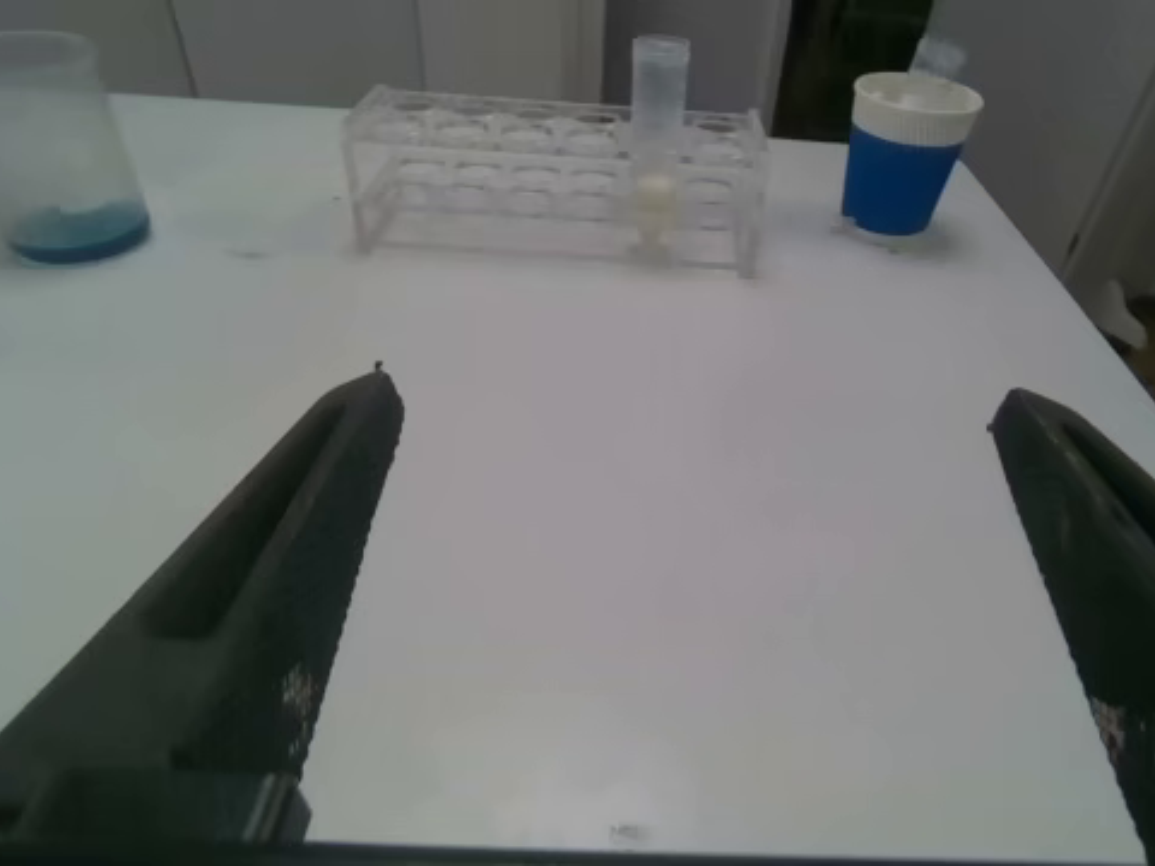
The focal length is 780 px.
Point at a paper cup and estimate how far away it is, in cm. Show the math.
Position in the image: (913, 109)
Opposite edges: (903, 235), (921, 74)
Size in the image = sqrt((921 - 903)**2 + (235 - 74)**2) = 162 px
True size ~ 9.8 cm
Distance = focal length * true size / size in the image = 780 * 9.8 / 162 = 47.2 cm
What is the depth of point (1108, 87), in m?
1.376
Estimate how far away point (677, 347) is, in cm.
40.7
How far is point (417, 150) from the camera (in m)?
0.450
